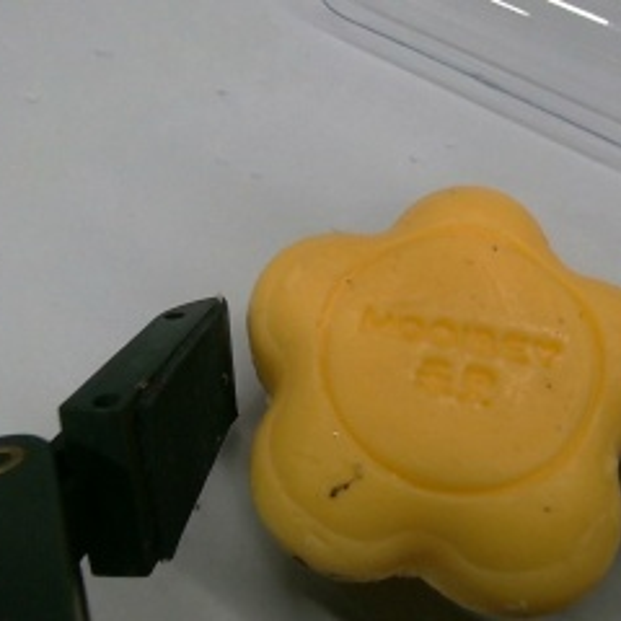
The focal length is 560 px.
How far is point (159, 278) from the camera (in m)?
0.12
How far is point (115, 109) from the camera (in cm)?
14.1
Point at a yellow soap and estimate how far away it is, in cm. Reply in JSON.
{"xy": [464, 368], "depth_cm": 7.4}
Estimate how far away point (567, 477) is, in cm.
6.9
